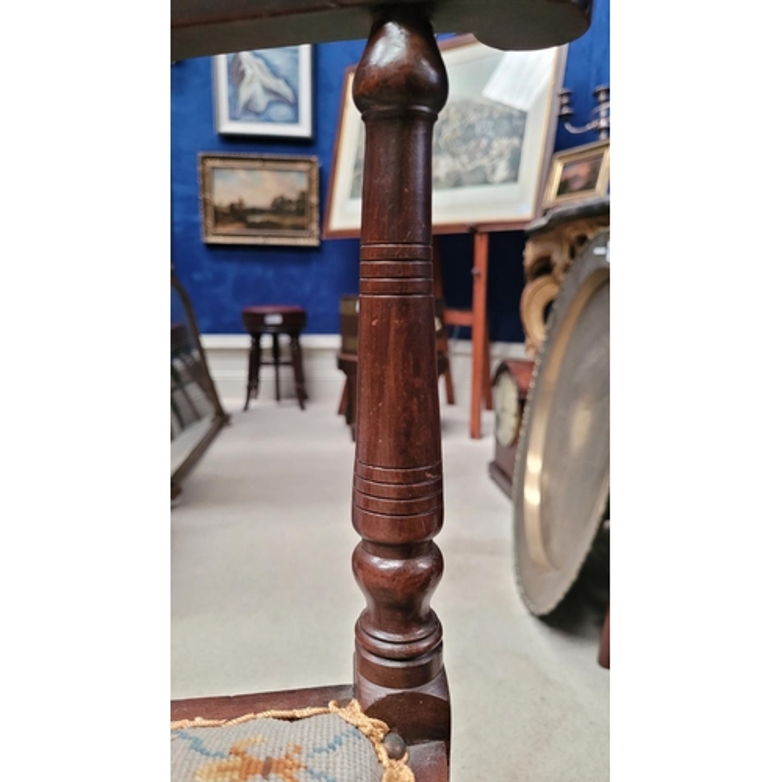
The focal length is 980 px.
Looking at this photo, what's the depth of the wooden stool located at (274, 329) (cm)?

431.2 cm.

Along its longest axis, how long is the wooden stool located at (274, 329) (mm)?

418 mm.

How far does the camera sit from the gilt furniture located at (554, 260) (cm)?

323.7 cm.

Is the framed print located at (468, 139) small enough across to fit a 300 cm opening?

Yes.

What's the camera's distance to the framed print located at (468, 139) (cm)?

404.3 cm.

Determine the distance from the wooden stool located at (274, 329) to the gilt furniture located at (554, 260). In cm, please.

151.0 cm.

